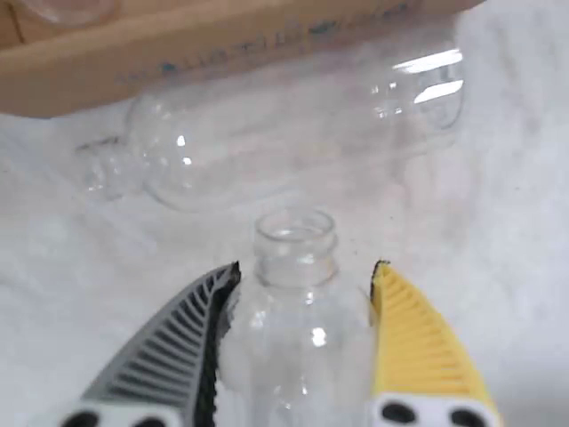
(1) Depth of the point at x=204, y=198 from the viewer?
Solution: 15.7 centimeters
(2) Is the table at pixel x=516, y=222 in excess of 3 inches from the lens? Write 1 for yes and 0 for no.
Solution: 1
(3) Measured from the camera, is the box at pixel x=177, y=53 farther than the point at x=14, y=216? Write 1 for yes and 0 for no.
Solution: 0
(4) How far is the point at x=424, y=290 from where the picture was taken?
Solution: 16.3 centimeters
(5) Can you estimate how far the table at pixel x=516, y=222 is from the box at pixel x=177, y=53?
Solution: 14.3 centimeters
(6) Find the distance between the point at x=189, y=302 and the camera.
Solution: 10.8 centimeters
